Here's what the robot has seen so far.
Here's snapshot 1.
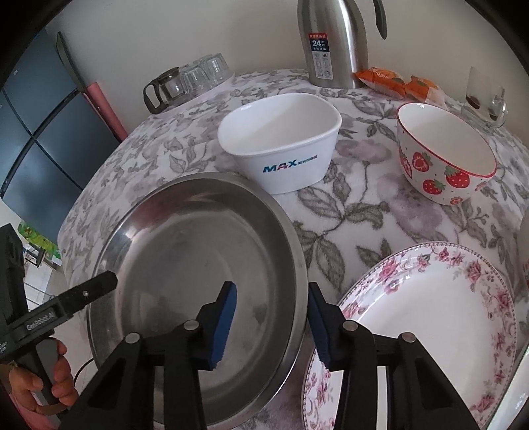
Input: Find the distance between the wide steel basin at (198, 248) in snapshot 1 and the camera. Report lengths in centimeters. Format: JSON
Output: {"answer_cm": 18.7}
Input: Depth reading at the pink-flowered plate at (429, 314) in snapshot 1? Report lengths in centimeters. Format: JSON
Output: {"answer_cm": 10.4}
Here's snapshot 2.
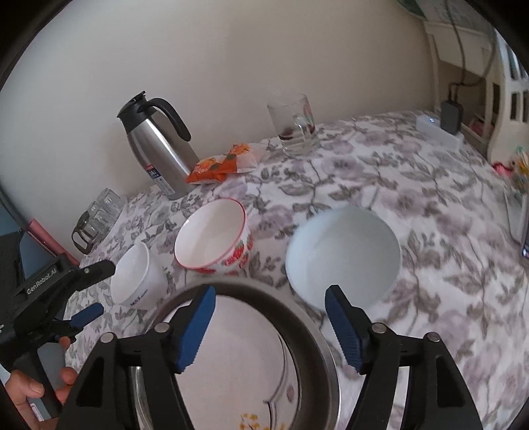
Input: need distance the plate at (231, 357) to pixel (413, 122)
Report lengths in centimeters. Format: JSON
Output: {"answer_cm": 57.2}
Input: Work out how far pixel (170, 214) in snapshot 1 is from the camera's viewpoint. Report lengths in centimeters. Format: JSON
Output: {"answer_cm": 20.8}
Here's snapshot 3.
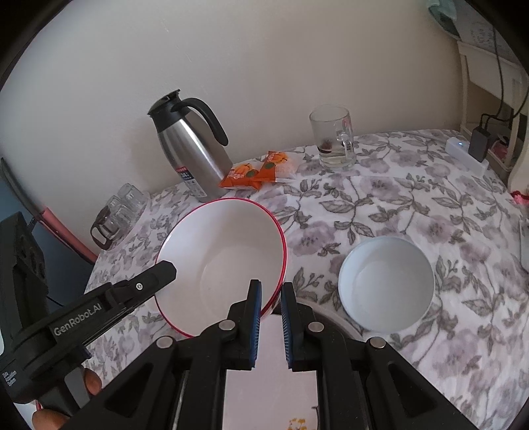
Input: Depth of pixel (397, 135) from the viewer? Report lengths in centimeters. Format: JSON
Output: {"answer_cm": 39.0}
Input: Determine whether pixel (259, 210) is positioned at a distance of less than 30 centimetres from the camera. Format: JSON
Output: {"answer": true}
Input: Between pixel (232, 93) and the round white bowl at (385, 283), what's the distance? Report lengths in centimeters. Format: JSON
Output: {"answer_cm": 50.8}
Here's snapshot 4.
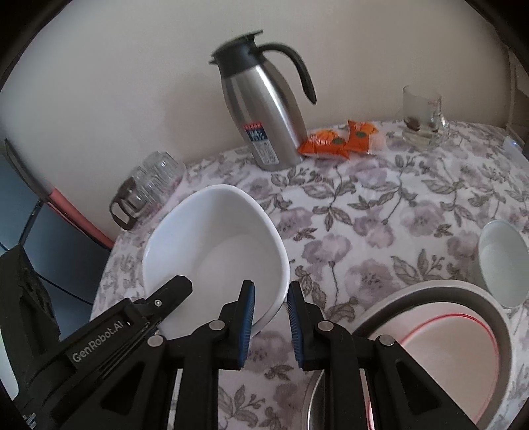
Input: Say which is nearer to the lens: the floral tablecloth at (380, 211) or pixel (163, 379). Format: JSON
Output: {"answer": "pixel (163, 379)"}
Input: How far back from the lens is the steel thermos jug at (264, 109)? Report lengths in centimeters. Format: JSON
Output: {"answer_cm": 30.2}
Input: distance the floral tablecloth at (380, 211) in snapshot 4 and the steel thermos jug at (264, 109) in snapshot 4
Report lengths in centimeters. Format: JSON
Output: {"answer_cm": 25.0}
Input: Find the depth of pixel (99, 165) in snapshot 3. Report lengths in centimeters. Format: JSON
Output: {"answer_cm": 57.5}
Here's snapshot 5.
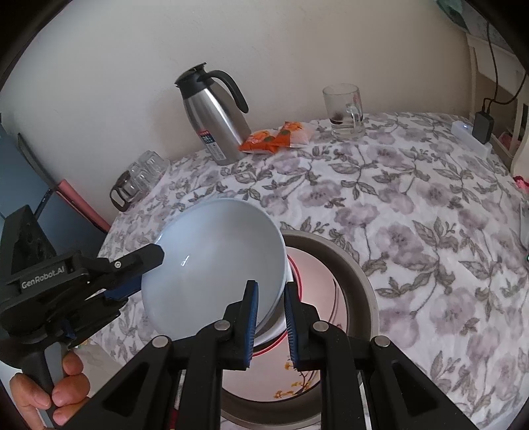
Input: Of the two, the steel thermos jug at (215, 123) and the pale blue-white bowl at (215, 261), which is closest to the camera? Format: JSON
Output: {"answer": "pale blue-white bowl"}
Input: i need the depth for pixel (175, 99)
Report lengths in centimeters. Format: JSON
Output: {"answer_cm": 50.5}
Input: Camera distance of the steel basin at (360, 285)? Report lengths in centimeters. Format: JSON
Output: {"answer_cm": 17.8}
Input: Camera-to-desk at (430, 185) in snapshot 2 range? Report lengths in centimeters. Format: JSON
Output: {"answer_cm": 23.7}
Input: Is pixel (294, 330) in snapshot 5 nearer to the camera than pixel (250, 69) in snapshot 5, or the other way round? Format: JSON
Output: {"answer": "pixel (294, 330) in snapshot 5"}
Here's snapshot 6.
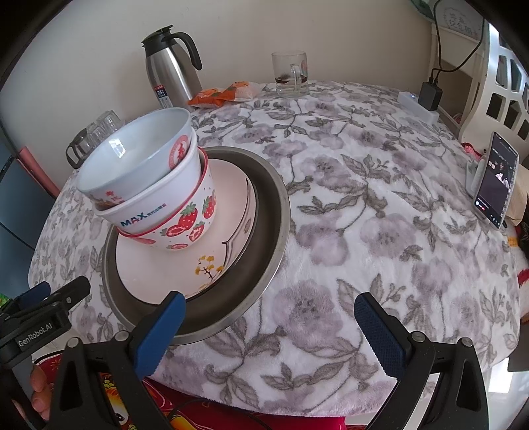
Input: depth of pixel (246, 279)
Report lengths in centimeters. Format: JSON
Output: {"answer_cm": 15.2}
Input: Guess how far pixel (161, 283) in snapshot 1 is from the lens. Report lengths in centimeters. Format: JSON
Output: {"answer_cm": 17.9}
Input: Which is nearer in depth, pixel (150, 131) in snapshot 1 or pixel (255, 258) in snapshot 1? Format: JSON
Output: {"answer": "pixel (255, 258) in snapshot 1"}
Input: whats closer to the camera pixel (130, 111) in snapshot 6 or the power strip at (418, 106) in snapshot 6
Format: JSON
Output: {"answer": "power strip at (418, 106) in snapshot 6"}
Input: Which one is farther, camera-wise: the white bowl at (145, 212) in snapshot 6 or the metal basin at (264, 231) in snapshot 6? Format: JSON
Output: {"answer": "metal basin"}
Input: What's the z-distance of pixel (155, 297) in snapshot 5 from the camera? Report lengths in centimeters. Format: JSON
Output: {"answer_cm": 14.6}
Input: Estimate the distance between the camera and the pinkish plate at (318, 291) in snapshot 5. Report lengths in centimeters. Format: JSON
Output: {"answer_cm": 20.6}
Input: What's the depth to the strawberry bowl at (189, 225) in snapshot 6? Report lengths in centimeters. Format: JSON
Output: {"answer_cm": 16.6}
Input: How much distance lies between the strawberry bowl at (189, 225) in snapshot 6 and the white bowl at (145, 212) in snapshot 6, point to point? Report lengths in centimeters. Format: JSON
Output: {"answer_cm": 4.4}
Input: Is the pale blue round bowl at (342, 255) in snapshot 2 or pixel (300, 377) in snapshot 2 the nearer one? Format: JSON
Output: {"answer": "pixel (300, 377) in snapshot 2"}
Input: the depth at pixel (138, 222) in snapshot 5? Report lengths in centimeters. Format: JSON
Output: {"answer_cm": 55.0}
